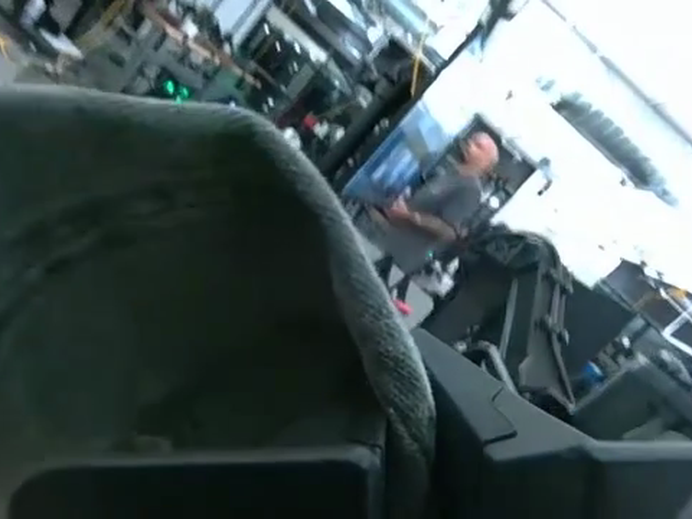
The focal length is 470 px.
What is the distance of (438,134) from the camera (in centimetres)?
120.2

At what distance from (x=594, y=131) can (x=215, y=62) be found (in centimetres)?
414.6

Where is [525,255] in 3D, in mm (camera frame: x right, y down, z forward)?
(187, -4, 484)

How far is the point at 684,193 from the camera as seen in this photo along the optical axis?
3.790m

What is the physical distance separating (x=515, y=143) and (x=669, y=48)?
1.481 meters

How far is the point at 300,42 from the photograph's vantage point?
5.232 m

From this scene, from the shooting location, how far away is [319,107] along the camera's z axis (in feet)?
17.214

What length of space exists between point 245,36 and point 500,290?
5841 millimetres

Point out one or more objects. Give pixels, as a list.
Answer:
- person [469, 172]

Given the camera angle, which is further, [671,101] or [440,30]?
[440,30]

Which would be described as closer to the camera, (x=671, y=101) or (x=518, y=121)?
(x=671, y=101)

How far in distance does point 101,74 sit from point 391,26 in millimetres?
2942

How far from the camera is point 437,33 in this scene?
4302 millimetres

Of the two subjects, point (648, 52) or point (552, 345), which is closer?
point (552, 345)

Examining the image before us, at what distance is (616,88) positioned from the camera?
3665mm

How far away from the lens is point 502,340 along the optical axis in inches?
16.52

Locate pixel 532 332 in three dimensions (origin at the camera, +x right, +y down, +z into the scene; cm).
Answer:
(16.3, 6.4, 40.6)

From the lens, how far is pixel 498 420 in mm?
63
